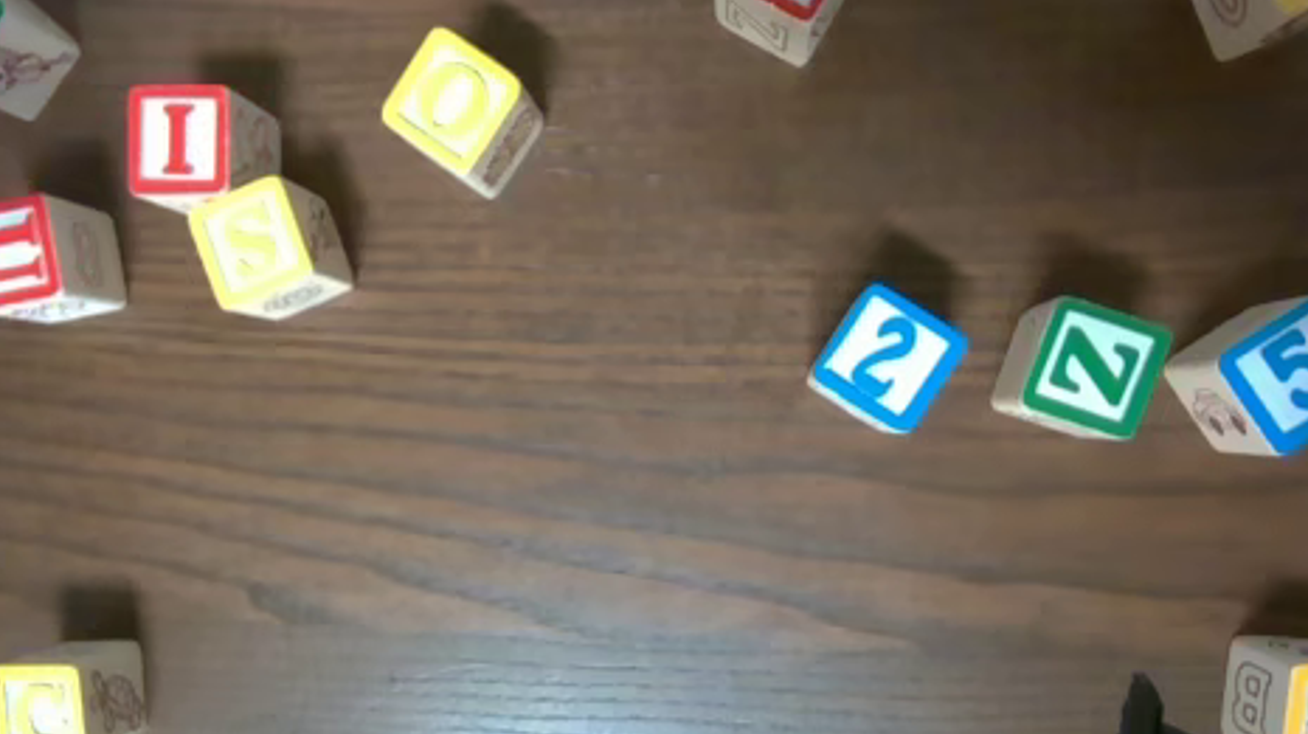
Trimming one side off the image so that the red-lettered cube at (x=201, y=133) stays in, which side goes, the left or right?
right
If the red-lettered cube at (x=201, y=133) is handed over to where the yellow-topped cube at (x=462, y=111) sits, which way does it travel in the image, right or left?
right
